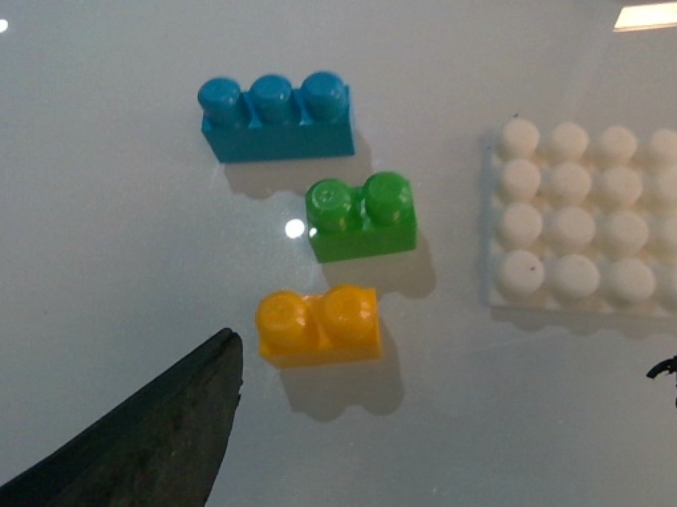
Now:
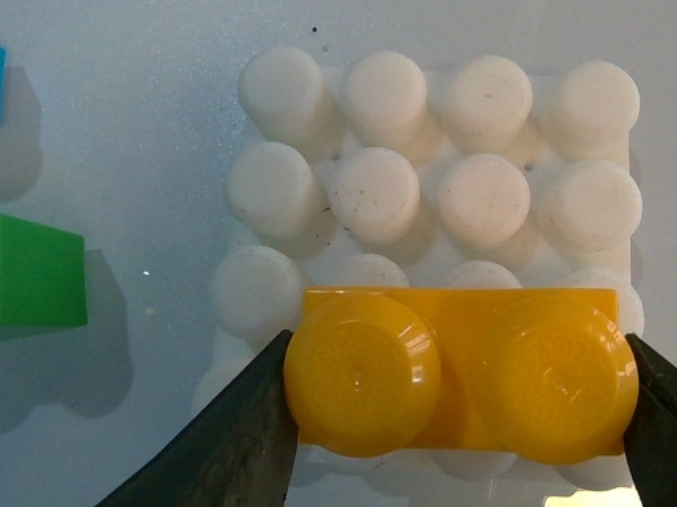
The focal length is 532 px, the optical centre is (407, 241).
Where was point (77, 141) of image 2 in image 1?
[393, 165]
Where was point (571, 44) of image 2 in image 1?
[641, 127]
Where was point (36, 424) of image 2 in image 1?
[389, 300]
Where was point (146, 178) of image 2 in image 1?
[433, 183]
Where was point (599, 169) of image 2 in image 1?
[672, 172]
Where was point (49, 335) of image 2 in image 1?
[390, 257]
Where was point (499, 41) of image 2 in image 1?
[606, 124]
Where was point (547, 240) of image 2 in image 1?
[650, 206]
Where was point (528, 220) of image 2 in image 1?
[640, 196]
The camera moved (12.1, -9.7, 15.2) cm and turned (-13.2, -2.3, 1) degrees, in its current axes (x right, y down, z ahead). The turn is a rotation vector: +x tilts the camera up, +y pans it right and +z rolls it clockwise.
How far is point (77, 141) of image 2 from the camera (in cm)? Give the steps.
In image 1: (393, 165)
Lens distortion: small
Corrected for the turn = (393, 165) rotated by (13.2, 2.3, -1) degrees = (412, 33)
Shift in x = 412 - 77 = 335 px
Pixels from centre = 412 - 407 = 5 px
Depth = (focal length * move right - pixels from centre * move ahead) / shift = (532 * 12.1 - 5 * 15.2) / 335 = (6437.2 - 76) / 335 = 6361.2 / 335 = 19.0 cm
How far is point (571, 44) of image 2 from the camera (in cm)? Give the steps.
In image 1: (641, 127)
Lens distortion: small
Corrected for the turn = (641, 127) rotated by (13.2, 2.3, -1) degrees = (685, -19)
Shift in x = 685 - 571 = 114 px
Pixels from centre = 685 - 407 = 278 px
Depth = (focal length * move right - pixels from centre * move ahead) / shift = (532 * 12.1 - 278 * 15.2) / 114 = (6437.2 - 4225.6) / 114 = 2211.6 / 114 = 19.4 cm
